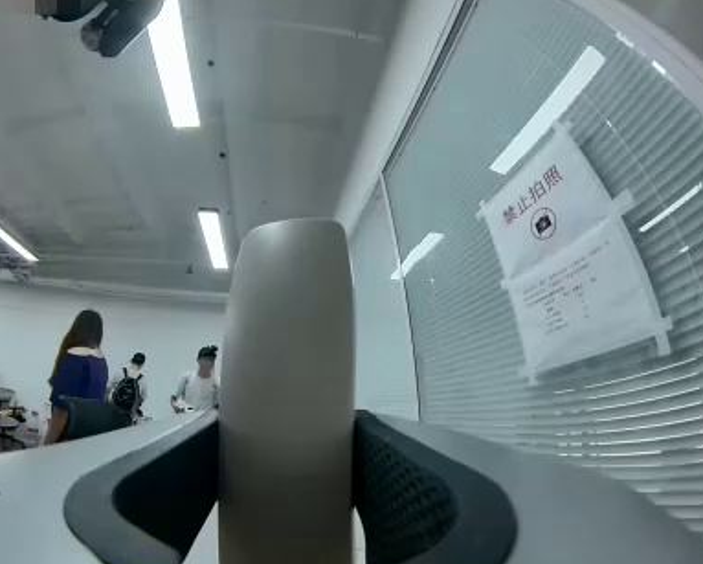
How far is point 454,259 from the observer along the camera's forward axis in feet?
3.040

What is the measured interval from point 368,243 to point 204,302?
3.741 meters

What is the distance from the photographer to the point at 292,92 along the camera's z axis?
2.099 meters

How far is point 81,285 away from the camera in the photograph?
126.29 inches

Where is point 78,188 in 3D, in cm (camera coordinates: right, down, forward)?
(-373.7, -135.5, 257.1)

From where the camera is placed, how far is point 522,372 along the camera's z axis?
0.628 meters

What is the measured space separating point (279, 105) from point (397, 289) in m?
2.021

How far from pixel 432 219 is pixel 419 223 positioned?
0.092m

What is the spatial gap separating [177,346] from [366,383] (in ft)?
12.372

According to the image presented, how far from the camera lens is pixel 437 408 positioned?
3.068ft

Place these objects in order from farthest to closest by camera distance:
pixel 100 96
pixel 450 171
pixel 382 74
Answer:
pixel 100 96 > pixel 382 74 > pixel 450 171

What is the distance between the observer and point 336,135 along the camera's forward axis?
2572 millimetres

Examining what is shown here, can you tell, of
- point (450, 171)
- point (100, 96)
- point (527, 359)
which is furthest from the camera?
point (100, 96)

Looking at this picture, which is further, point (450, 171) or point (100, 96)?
point (100, 96)

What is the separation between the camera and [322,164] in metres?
2.921

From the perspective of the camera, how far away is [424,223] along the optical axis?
1108mm

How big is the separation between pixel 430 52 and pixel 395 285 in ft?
3.360

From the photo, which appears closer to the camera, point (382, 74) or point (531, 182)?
point (531, 182)

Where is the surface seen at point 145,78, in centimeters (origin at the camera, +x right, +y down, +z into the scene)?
(-175.2, -189.0, 170.4)

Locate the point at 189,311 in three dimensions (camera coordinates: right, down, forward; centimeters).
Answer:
(-273.6, 52.0, 418.1)

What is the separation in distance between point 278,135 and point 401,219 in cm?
190.6

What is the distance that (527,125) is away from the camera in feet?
2.005

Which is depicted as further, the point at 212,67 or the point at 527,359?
the point at 212,67
